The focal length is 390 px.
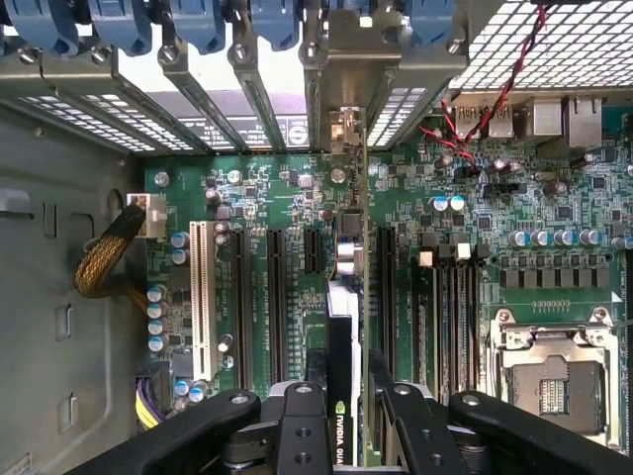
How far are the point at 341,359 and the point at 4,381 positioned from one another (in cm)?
11.5

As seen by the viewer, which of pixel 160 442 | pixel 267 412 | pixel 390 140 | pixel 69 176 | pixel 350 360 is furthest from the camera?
pixel 390 140

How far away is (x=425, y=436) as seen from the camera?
0.086 meters

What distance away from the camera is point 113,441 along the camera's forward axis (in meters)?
0.195

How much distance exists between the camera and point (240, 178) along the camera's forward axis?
21.8 cm

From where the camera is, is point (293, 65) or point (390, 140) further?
point (390, 140)

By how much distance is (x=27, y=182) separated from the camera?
0.467 feet

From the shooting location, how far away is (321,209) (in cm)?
21.9

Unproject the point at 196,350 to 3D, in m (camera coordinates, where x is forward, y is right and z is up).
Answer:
(0.207, -0.064, -0.058)

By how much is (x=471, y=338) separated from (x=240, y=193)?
153mm

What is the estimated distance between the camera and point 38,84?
0.381 ft

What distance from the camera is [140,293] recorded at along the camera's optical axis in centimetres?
21.3

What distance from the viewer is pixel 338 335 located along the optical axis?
0.452 feet

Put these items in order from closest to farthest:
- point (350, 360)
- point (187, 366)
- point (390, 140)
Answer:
point (350, 360), point (390, 140), point (187, 366)

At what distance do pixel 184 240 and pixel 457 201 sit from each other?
0.150 meters

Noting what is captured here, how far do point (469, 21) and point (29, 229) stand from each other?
163 millimetres

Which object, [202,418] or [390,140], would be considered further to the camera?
[390,140]

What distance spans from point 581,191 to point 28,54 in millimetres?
257

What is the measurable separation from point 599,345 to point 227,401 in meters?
0.215

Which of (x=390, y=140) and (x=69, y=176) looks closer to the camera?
(x=69, y=176)

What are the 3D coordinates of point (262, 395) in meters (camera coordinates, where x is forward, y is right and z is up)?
(0.220, -0.031, -0.087)

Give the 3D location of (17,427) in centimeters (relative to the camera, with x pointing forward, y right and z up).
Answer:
(13.6, -10.5, -6.5)

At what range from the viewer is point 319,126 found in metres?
0.173
